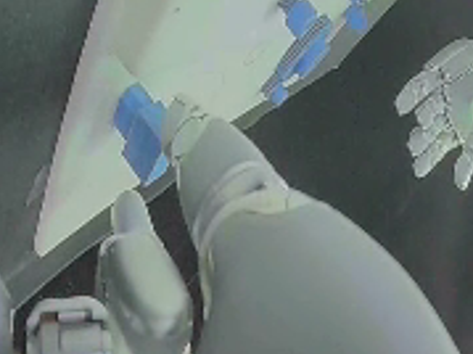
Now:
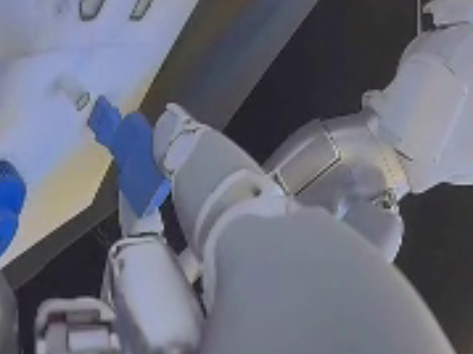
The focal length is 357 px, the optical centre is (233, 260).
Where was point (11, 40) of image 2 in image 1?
out of view
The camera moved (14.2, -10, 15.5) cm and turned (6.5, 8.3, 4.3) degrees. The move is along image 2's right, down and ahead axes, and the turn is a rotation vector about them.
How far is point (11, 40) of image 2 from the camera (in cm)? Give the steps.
In image 1: out of view, so can't triangulate
Estimated depth ≈ 10.6 cm
